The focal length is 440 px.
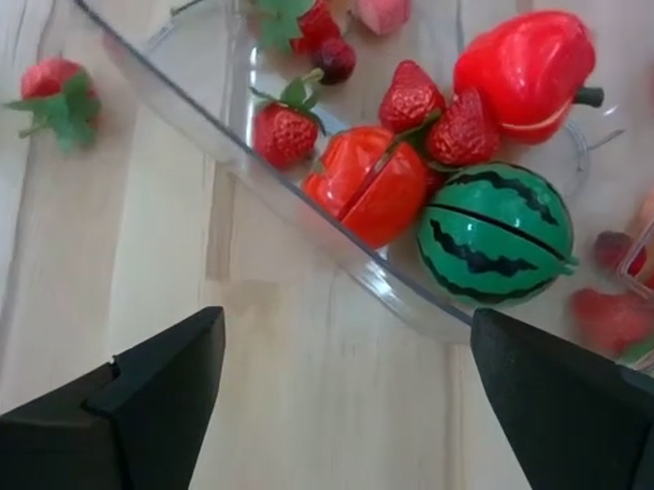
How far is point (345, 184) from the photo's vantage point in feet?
0.568

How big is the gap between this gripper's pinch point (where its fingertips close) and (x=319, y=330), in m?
0.105

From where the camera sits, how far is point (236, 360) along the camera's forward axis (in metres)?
0.206

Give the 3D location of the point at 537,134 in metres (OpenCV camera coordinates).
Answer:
(0.096, -0.051, 0.205)

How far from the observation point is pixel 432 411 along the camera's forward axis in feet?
0.686

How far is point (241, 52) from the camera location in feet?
0.791

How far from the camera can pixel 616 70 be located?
26.0cm

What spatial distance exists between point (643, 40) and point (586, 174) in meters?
0.097

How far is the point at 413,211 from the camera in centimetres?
18.4

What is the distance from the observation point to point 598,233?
23.6cm

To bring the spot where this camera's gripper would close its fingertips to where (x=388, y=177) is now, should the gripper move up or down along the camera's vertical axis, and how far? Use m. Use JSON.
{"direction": "up", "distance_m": 0.047}

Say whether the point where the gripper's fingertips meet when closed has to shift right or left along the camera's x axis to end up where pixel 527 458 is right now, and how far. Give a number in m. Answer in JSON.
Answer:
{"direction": "right", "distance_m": 0.033}

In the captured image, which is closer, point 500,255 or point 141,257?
point 500,255

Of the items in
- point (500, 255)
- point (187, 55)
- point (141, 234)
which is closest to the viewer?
point (500, 255)

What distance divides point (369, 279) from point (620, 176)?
15.1 cm

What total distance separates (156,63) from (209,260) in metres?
0.113

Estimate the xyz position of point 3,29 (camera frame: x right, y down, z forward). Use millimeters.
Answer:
(-176, -117, 231)

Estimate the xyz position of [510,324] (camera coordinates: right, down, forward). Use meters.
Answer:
(0.039, 0.017, 0.095)

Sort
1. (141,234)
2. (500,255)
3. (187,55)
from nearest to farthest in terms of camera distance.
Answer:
(500,255)
(141,234)
(187,55)

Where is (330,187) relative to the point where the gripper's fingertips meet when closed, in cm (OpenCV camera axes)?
(-0.5, -4.3, 6.5)

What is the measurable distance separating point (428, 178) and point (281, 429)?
131 millimetres

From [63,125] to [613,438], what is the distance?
0.775 ft

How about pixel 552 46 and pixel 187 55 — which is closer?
pixel 552 46

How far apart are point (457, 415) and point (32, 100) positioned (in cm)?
24.6

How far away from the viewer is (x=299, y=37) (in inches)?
8.65

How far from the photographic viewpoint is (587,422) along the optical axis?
7.0 cm

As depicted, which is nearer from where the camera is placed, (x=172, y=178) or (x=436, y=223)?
(x=436, y=223)
